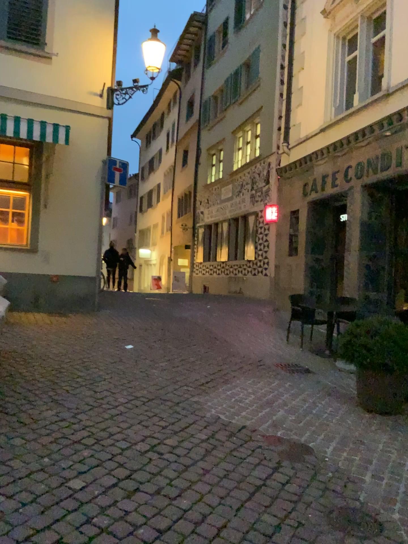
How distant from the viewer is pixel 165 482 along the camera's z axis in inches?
105

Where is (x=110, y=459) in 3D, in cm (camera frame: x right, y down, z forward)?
(-59, 122, 285)

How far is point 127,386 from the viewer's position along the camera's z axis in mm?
4297

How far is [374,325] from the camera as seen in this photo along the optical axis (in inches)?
173

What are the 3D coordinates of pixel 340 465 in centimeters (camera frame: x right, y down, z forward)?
(94, 138, 311)

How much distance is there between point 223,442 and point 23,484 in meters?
1.41

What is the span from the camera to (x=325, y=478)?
9.57 feet

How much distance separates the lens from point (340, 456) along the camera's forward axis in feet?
10.6

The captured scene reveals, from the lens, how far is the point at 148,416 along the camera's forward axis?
3.62m

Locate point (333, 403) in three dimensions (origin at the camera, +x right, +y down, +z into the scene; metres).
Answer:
(1.28, 1.35, 4.42)

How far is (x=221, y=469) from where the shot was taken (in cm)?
288

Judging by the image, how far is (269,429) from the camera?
11.9ft

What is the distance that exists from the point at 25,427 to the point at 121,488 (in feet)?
3.31

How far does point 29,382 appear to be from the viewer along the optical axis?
4.10 metres
